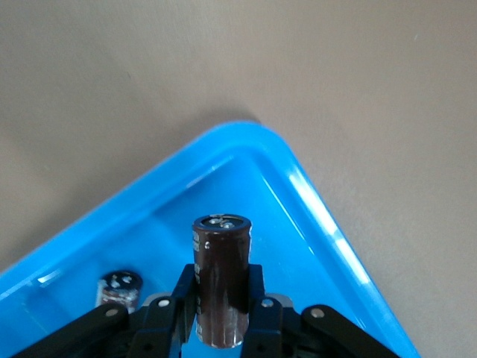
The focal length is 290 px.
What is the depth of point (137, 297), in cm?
20.6
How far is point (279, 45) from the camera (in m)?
0.191
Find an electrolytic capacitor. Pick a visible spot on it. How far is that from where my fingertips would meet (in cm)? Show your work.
Where the fingertips would meet: pixel (222, 291), depth ≈ 16.4 cm
Electrolytic capacitor: pixel (220, 235), depth ≈ 13.4 cm
Forward = object depth - fingertip depth = 13.4 - 16.4 = -3.0 cm
Right of the fingertips ≈ 0.1 cm
Down from the fingertips ≈ -3.8 cm
Straight-line distance = √(forward² + right² + down²) = √((-3.0)² + 0.1² + (-3.8)²) = 4.8 cm
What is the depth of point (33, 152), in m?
0.204
